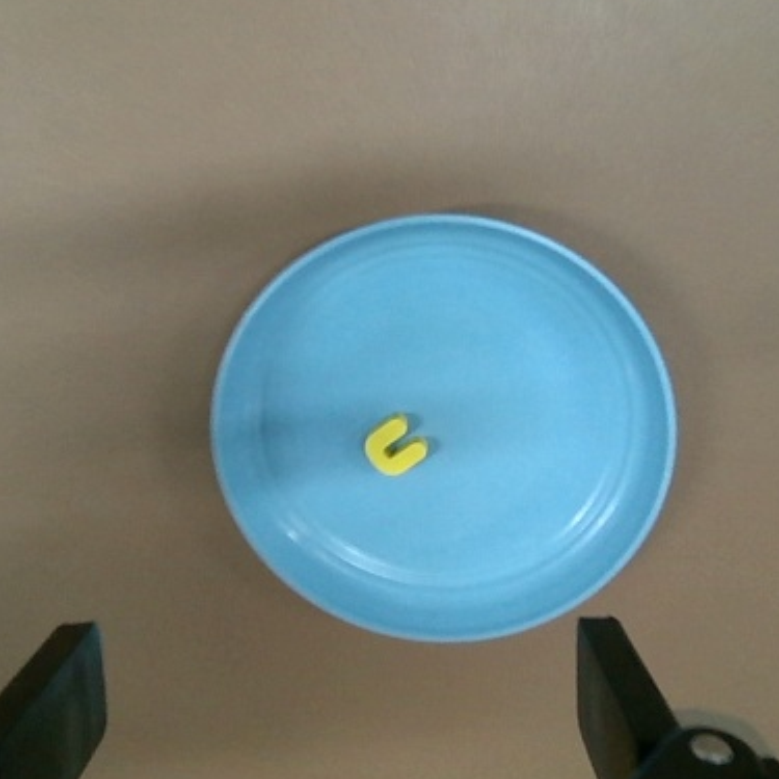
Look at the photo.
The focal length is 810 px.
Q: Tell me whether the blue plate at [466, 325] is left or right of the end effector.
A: right
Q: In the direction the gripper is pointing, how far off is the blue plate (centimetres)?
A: 18.7
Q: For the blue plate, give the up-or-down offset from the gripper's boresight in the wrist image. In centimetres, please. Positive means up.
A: +4.4
